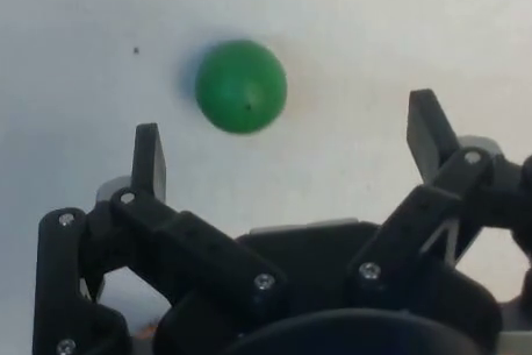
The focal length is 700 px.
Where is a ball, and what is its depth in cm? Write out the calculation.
Location: (241, 86)
Edges: (240, 40), (240, 133)
Size in the image = 133 − 40 = 93 px
True size ≈ 4.3 cm
Depth = focal length × true size ÷ size in the image = 700 × 4.3 ÷ 93 = 32.4 cm
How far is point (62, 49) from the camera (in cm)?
35.2
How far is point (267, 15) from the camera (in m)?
0.339
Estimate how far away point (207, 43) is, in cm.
34.8
